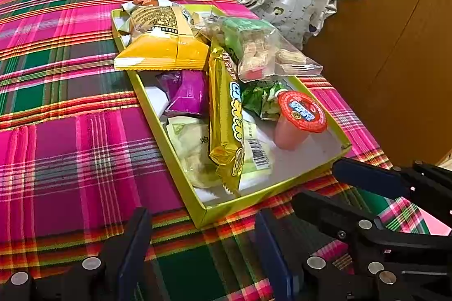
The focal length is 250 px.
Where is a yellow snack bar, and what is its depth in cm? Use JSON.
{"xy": [226, 125], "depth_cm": 16.3}
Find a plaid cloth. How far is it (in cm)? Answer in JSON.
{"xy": [32, 196], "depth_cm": 15.6}
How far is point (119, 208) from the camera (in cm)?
16.7
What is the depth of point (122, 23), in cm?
27.4
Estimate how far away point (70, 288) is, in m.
0.061
